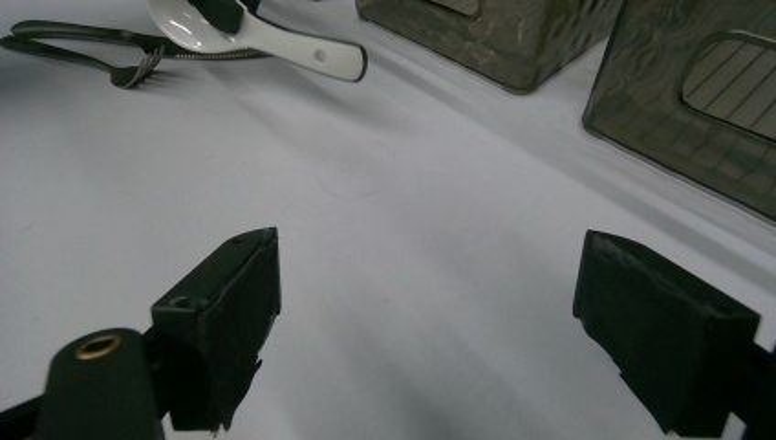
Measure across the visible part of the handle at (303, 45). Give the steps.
Physical span ~ 1.4 cm
Opposite edges: (298, 63), (306, 35)
Apparent span = sqrt((306 - 298)**2 + (63 - 35)**2) = 29 px
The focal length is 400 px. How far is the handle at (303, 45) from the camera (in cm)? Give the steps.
Distance = focal length * physical span / apparent span = 400 * 1.4 / 29 = 19.3 cm
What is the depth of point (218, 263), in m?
0.08
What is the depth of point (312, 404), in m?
0.13
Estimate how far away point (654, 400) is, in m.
0.07
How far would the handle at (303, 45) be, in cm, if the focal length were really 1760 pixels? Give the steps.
Distance = focal length * physical span / apparent span = 1760 * 1.4 / 29 = 85.0 cm
